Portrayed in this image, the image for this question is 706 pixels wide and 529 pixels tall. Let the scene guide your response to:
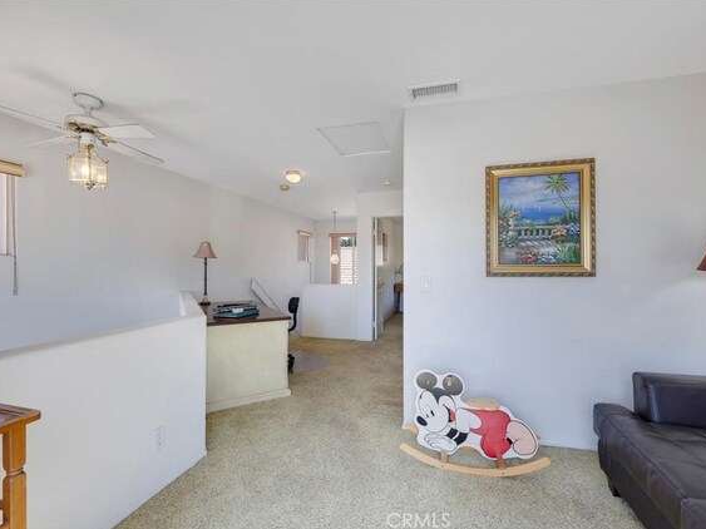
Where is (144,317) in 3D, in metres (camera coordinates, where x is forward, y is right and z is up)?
(3.84, -2.39, -0.61)

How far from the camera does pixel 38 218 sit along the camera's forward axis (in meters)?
2.89

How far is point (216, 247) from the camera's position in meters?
4.95

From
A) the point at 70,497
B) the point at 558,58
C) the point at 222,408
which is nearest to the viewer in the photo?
the point at 70,497

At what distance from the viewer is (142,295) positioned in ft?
12.5

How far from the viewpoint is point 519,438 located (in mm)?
1942

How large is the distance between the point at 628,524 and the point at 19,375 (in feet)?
8.96

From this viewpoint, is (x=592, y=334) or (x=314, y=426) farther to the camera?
(x=314, y=426)

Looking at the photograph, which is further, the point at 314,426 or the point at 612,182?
the point at 314,426

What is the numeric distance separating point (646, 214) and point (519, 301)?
97 centimetres

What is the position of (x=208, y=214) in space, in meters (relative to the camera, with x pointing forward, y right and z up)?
(4.81, -2.09, 0.73)

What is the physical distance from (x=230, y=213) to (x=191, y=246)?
0.95 meters

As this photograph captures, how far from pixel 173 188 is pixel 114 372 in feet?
10.5

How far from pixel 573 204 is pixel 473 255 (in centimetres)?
73

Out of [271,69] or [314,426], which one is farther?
[314,426]

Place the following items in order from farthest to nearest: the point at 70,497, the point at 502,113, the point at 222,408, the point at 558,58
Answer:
the point at 222,408
the point at 502,113
the point at 558,58
the point at 70,497

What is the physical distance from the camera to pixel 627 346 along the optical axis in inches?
79.3

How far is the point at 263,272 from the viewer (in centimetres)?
611

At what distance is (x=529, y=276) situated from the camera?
219cm

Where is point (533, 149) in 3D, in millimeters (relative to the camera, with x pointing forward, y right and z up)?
(2192, 1280, 810)

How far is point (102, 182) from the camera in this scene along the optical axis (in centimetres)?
235

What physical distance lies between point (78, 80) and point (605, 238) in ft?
11.9

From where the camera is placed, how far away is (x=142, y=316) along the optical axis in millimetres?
3821
